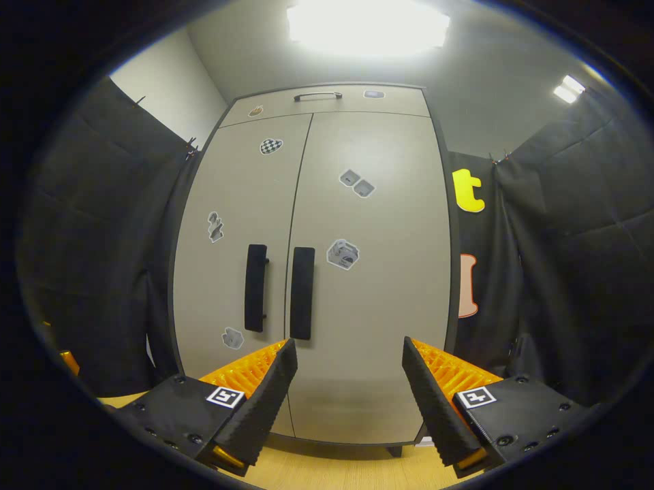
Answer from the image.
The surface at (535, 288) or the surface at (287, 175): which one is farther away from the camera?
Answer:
The surface at (535, 288)
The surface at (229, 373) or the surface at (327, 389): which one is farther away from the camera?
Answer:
The surface at (327, 389)
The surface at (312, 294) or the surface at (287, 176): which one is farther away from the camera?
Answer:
The surface at (287, 176)
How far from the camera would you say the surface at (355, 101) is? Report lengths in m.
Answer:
0.381m
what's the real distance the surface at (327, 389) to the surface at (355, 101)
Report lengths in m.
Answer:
0.615m
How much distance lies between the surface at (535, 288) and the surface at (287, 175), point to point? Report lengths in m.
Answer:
0.872m
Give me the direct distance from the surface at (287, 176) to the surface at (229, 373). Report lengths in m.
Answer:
0.332m
